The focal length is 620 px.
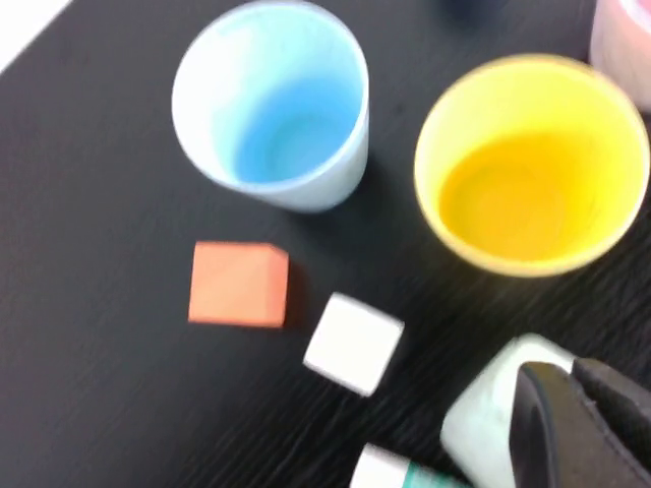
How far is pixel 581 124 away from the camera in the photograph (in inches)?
9.43

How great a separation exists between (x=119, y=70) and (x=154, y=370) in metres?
0.183

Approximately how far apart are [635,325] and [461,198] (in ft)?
0.321

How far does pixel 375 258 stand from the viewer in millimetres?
319

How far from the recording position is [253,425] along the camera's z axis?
1.030ft

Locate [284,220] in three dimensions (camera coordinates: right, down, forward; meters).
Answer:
(-0.024, -0.016, 0.334)

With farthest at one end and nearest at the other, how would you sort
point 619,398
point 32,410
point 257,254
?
point 32,410, point 257,254, point 619,398

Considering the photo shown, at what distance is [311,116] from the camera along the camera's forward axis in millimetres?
322

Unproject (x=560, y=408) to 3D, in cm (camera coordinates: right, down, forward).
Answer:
(3.5, 2.4, 9.4)

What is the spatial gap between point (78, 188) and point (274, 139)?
128mm

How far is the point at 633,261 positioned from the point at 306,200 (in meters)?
0.155

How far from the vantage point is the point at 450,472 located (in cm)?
28.7

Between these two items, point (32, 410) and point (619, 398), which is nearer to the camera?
point (619, 398)

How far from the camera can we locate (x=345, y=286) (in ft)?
1.047

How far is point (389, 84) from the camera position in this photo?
0.340 meters

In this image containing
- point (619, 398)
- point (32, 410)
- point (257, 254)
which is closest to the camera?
point (619, 398)

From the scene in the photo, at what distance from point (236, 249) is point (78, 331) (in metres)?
0.118

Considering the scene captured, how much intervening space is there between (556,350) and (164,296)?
203 millimetres

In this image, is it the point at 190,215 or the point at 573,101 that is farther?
the point at 190,215

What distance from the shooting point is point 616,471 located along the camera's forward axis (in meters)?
0.079

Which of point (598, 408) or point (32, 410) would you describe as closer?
point (598, 408)

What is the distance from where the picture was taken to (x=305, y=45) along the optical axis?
256 mm

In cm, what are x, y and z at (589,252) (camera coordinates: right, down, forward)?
(8.8, 0.1, 21.0)
